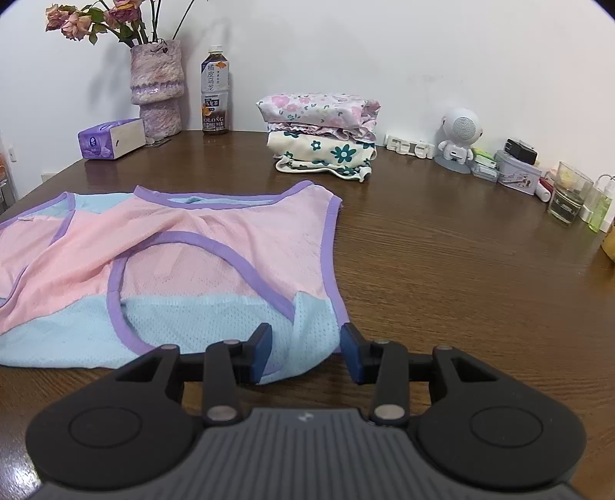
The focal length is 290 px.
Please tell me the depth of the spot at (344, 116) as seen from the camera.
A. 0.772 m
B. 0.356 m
B. 0.356 m
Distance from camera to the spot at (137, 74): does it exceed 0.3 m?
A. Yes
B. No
A. Yes
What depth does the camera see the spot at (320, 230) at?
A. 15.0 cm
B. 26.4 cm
B. 26.4 cm
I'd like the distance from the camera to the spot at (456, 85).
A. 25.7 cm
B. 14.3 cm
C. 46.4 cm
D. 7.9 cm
C. 46.4 cm
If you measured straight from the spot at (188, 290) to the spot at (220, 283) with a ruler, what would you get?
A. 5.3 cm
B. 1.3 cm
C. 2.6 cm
C. 2.6 cm
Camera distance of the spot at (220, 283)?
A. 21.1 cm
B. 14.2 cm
A. 21.1 cm
